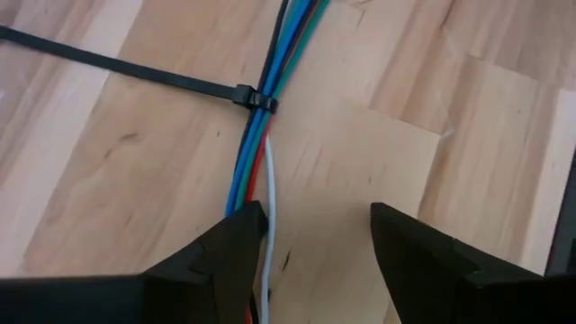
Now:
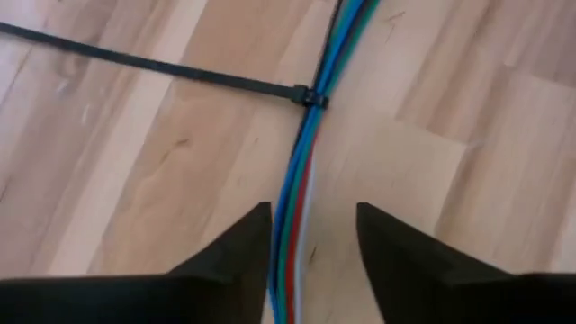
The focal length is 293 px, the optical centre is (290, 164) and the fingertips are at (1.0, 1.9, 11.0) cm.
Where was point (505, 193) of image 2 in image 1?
[480, 185]
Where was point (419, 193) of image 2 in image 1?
[397, 187]
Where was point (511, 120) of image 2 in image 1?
[481, 109]
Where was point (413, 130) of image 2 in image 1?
[386, 119]
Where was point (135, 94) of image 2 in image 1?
[63, 85]
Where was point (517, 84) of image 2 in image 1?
[483, 73]
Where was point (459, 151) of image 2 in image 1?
[434, 142]
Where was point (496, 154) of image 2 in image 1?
[469, 144]
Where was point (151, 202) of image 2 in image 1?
[93, 204]
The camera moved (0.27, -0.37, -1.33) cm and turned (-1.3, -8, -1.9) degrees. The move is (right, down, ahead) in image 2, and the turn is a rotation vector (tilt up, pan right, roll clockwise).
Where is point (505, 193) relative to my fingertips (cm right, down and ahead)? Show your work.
Match in image 1: (480, 185)
Lens distortion: small
Without the rotation = (480, 185) rotated by (1.3, 8, 1.9) degrees = (543, 188)
Disparity in x = 543 - 505 = 38 px
Pixels from centre = 543 - 290 = 253 px
Depth = (focal length * move right - pixels from centre * move ahead) / disparity = (293 * 0.27 - 253 * (-1.33)) / 38 = (79.11 - (-336.49)) / 38 = 415.6 / 38 = 10.9 cm
Right of the camera = (x - centre x) * depth / focal length = (505 - 290) * 10.9 / 293 = 8.0 cm
Down from the camera = (y - centre y) * depth / focal length = (193 - 164) * 10.9 / 293 = 1.1 cm
Offset = (right, down, depth) - fingertips = (8.0, 1.1, 10.9) - (1.0, 1.9, 11.0) = (7.0, -0.8, -0.1) cm
Between the fingers? no
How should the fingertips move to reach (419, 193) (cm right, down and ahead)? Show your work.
Match in image 1: (397, 187)
Lens distortion: small
Without the rotation = (397, 187) rotated by (1.3, 8, 1.9) degrees = (445, 186)
Disparity in x = 445 - 419 = 26 px
Pixels from centre = 445 - 290 = 155 px
Depth = (focal length * move right - pixels from centre * move ahead) / disparity = (293 * 0.27 - 155 * (-1.33)) / 26 = (79.11 - (-206.15)) / 26 = 285.26 / 26 = 11.0 cm
Right of the camera = (x - centre x) * depth / focal length = (419 - 290) * 11.0 / 293 = 4.8 cm
Down from the camera = (y - centre y) * depth / focal length = (193 - 164) * 11.0 / 293 = 1.1 cm
Offset = (right, down, depth) - fingertips = (4.8, 1.1, 11.0) - (1.0, 1.9, 11.0) = (3.8, -0.8, 0.0) cm
Between the fingers? maybe
